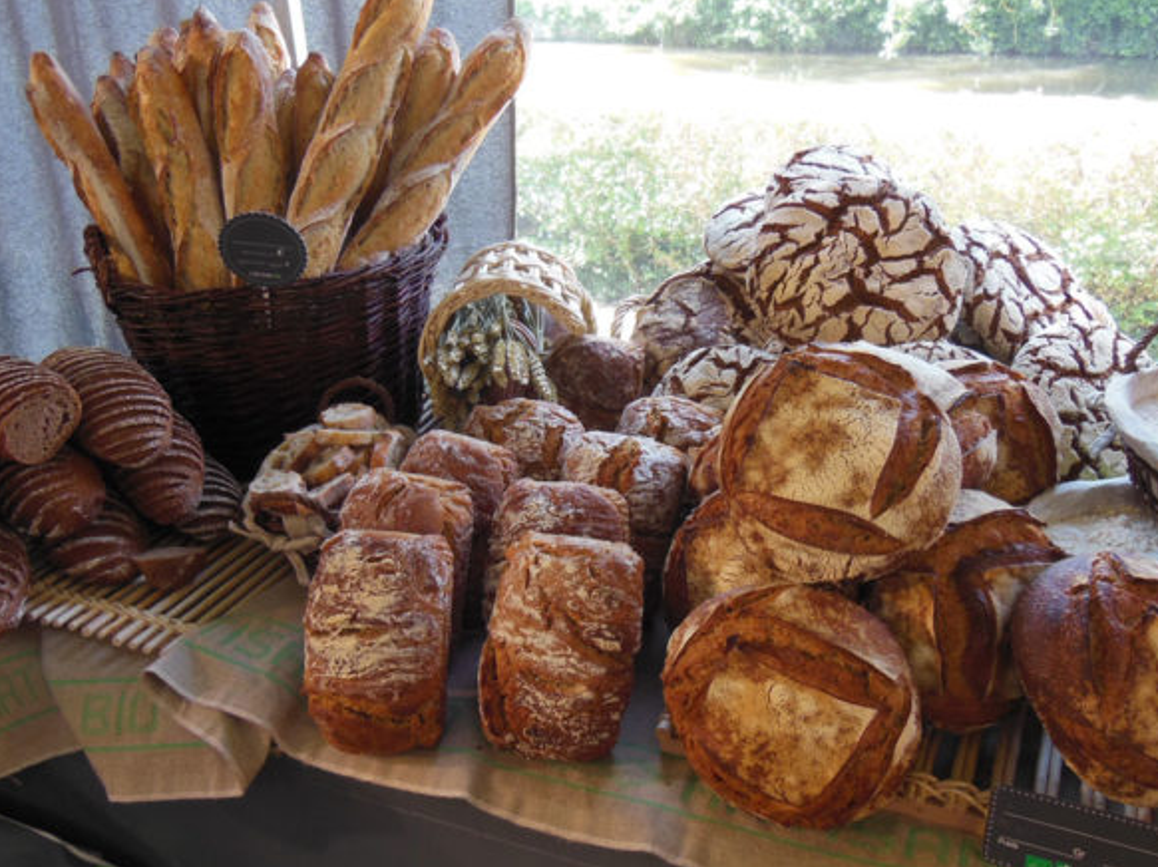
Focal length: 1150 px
Input: Identify the one closer to the camera: the baguette at (363,104) or the scored round loaf at (792,704). Answer in JSON.
Output: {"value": "scored round loaf"}
Input: how far is the dark wicker basket at (279,345) from the bundle of baguettes at (277,132) in real life
I need it in m. Answer in JSON.
Output: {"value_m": 0.24}
Input: Would the scored round loaf at (792,704) go between two walls 0.1 m apart? Answer in JSON.
Output: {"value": false}
Input: How far away from the viewer does the dark wicker basket at (279,345) sit, in m? Answer in JSON.
Output: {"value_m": 1.33}
